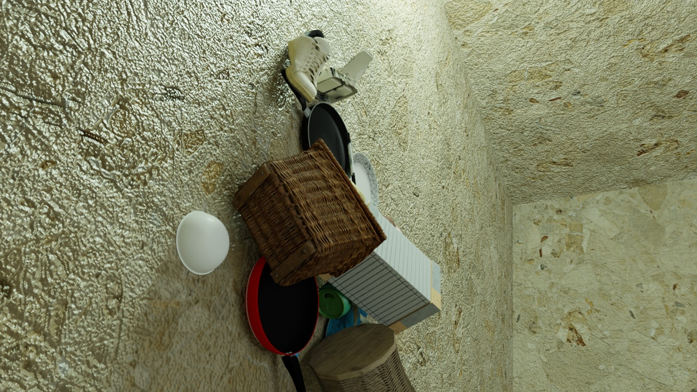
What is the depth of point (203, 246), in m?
0.83
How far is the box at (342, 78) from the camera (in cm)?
126.8
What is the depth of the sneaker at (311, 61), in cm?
115.1
